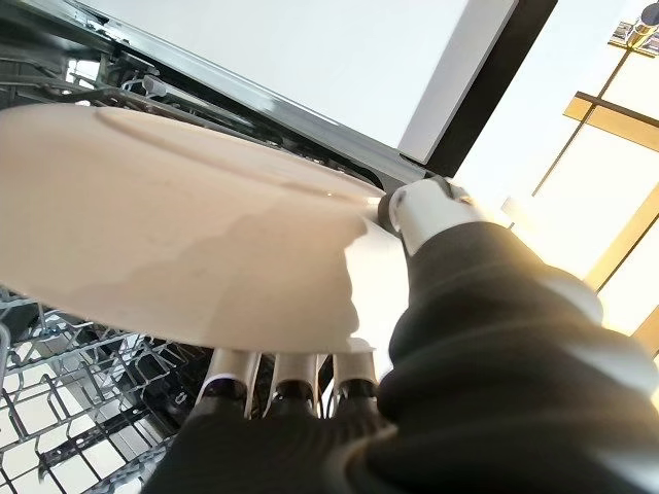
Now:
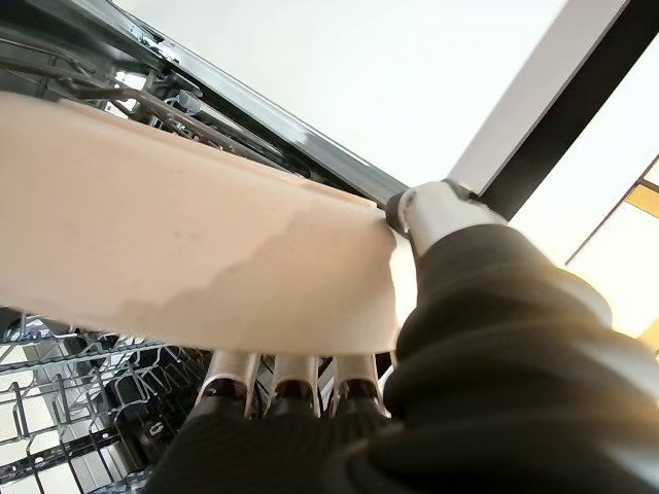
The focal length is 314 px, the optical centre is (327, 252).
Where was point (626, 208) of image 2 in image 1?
[588, 131]
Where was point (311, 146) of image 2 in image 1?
[279, 112]
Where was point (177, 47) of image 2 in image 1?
[124, 27]
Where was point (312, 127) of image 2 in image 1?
[277, 94]
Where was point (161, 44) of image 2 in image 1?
[107, 26]
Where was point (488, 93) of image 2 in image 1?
[434, 41]
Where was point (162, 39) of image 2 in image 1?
[106, 20]
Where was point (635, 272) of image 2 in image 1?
[598, 190]
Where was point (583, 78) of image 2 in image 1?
[516, 17]
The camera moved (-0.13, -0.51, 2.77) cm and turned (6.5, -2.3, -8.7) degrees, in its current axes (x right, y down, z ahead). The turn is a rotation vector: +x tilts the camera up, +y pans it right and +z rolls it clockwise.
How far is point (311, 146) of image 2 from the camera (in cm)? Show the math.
Same point in image 1: (279, 112)
Lens distortion: small
Without the rotation = (279, 112) rotated by (-6.5, 2.3, 8.7) degrees = (312, 149)
Shift in y = 149 - 146 = 3 px, too small to triangulate
Estimated depth ≈ 30.3 cm
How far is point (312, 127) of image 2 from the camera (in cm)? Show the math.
Same point in image 1: (277, 94)
Lens distortion: small
Without the rotation = (277, 94) rotated by (-6.5, 2.3, 8.7) degrees = (312, 132)
Shift in y = 132 - 127 = 5 px, too small to triangulate
Estimated depth ≈ 29.1 cm
